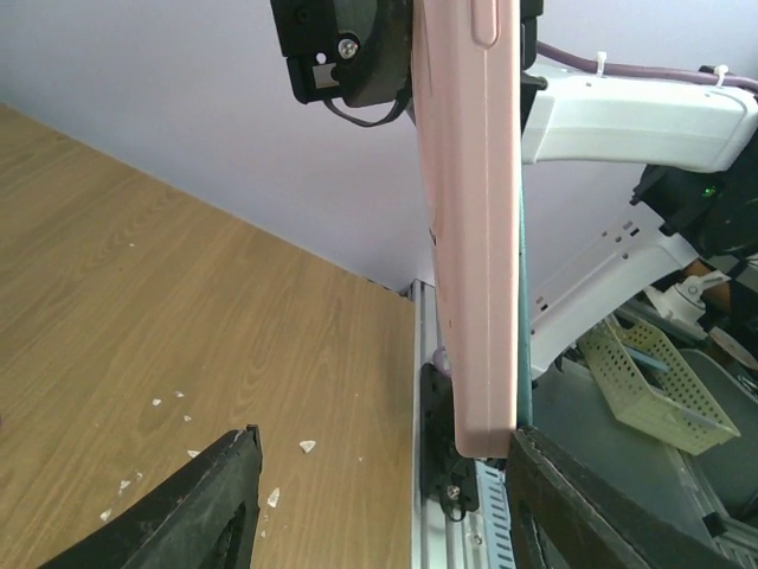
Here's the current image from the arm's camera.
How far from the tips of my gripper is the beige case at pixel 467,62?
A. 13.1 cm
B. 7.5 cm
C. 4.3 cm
B.
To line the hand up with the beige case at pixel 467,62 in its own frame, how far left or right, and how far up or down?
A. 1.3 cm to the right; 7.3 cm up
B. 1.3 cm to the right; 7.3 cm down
A.
